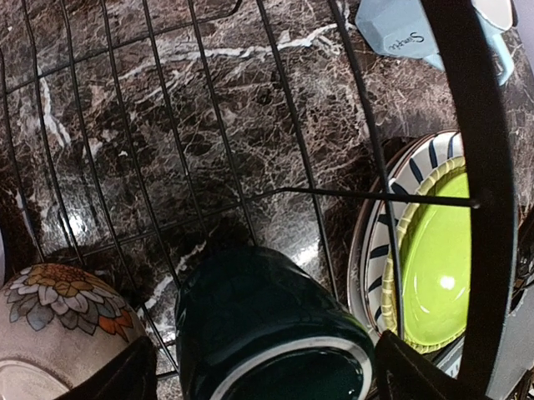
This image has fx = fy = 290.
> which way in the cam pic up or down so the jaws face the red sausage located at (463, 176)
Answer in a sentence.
The camera can't see the red sausage from here.
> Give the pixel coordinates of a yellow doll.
I'd need a view that shows the yellow doll, and this one doesn't.
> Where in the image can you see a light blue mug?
(400, 25)
